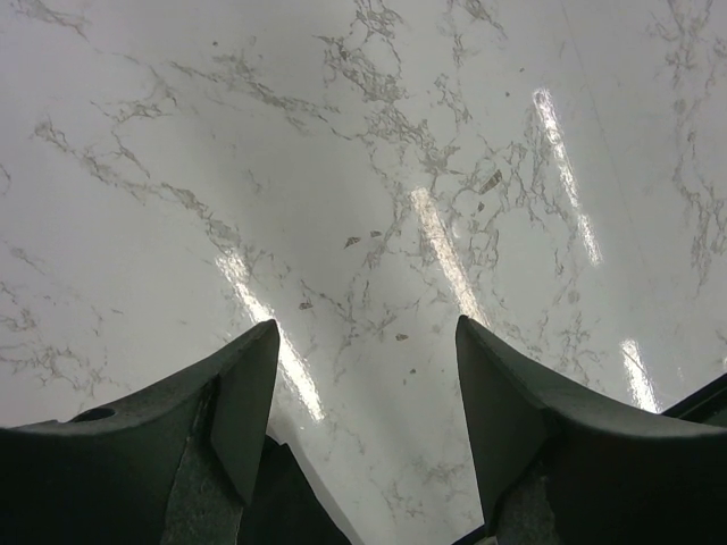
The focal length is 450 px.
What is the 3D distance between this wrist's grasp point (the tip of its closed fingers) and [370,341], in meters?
0.225

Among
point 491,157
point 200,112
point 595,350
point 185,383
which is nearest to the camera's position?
point 185,383

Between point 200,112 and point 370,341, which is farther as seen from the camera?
point 370,341

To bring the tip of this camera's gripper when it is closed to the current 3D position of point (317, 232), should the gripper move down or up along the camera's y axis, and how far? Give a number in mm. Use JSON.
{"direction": "up", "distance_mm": 51}

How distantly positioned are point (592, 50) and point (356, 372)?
0.334 m

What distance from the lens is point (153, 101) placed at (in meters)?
0.305

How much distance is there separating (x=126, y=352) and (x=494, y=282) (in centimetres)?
30.0

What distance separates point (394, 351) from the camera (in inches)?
14.86

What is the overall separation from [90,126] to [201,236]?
102 millimetres

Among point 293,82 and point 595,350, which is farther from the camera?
point 595,350

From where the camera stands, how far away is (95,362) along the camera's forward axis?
32.7 centimetres

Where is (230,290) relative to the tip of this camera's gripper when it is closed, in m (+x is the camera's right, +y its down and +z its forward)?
(-0.105, -0.007, 0.190)

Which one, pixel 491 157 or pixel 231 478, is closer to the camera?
pixel 231 478

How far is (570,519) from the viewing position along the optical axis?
0.069 m

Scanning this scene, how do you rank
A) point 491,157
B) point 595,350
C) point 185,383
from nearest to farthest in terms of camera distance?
point 185,383, point 491,157, point 595,350

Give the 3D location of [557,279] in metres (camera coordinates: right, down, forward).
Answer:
(0.168, 0.005, 0.400)

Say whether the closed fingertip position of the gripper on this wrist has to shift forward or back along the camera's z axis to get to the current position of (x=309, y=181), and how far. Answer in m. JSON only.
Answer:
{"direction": "forward", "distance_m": 0.188}

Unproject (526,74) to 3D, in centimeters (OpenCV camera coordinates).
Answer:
(12.7, -16.2, 35.9)

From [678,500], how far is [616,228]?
1.343 feet

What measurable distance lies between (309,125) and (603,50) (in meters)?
0.257

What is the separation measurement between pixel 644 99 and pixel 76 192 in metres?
0.461

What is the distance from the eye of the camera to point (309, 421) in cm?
37.2

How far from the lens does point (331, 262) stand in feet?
1.154

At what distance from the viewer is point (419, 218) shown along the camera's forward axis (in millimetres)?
361

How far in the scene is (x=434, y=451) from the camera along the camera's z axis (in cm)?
40.4

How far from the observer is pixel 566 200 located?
1.271ft

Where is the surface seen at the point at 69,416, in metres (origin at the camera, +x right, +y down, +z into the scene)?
(-0.225, 0.106, 0.330)
